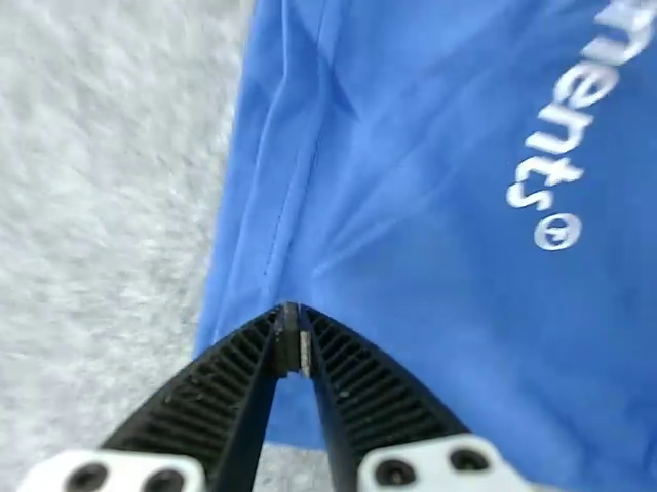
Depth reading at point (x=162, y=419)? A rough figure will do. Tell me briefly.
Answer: The depth of point (x=162, y=419) is 85 millimetres.
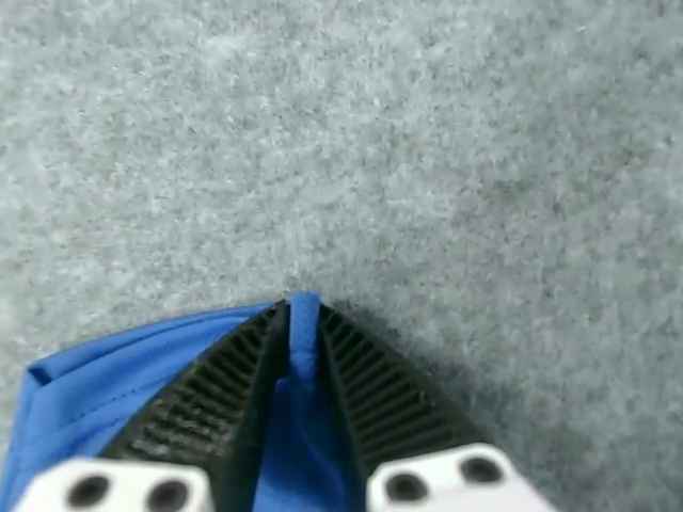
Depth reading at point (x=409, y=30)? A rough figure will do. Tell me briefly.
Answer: The depth of point (x=409, y=30) is 129 millimetres.
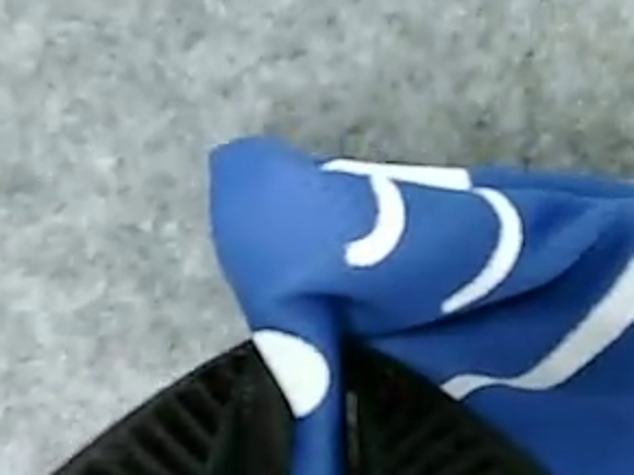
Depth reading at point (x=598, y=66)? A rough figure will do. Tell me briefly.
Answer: The depth of point (x=598, y=66) is 119 millimetres.
